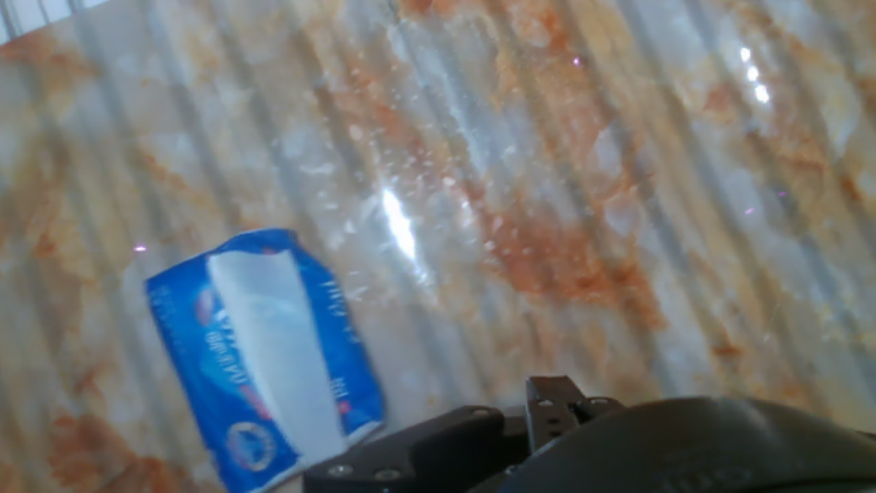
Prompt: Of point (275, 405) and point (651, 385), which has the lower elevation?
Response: point (651, 385)

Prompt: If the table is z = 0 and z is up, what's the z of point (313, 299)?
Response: 0.044 m

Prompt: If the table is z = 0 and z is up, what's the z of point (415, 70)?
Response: 0.000 m

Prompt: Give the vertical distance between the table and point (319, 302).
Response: 0.041 m

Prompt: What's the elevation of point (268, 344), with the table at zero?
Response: 0.064 m

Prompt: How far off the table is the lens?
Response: 0.424 m

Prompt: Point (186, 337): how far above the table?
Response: 0.056 m

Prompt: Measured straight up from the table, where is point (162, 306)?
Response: 0.053 m

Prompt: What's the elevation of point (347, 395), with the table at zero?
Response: 0.045 m

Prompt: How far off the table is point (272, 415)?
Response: 0.062 m

